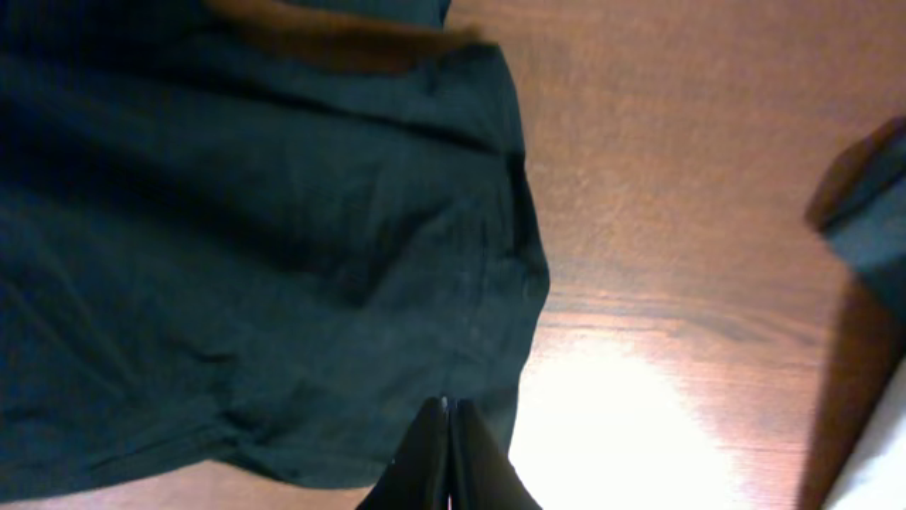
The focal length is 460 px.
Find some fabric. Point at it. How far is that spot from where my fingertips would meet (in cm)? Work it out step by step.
Where the fingertips would meet: at (447, 422), depth ~ 9.5 cm
Fabric: at (275, 267), depth ~ 26.1 cm
Ahead = object depth - fingertip depth = 26.1 - 9.5 = 16.6 cm
Right of the fingertips ~ -9.8 cm
Down from the fingertips ~ -2.7 cm
Distance = sqrt(ahead**2 + right**2 + down**2) = sqrt(16.6**2 + (-9.8)**2 + (-2.7)**2) = 19.5 cm
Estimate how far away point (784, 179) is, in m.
0.285
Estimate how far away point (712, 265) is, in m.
0.287
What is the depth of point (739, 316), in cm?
29.2
